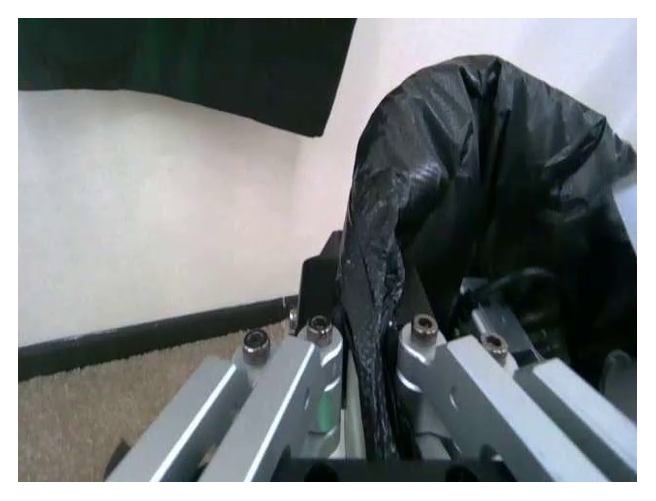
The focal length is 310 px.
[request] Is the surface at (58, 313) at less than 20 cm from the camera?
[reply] No
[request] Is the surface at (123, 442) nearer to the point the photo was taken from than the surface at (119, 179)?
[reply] No
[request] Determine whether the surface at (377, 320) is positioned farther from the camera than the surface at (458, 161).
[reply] No
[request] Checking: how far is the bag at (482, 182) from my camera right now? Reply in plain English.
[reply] 16 cm or so.
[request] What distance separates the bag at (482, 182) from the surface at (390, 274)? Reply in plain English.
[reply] Roughly 8 cm in a straight line.
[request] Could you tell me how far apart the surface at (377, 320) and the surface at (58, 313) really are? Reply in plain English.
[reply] 50 cm
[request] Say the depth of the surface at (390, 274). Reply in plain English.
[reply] That's 10 cm.
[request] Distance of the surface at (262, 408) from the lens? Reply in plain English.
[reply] The surface at (262, 408) sits about 7 cm away.
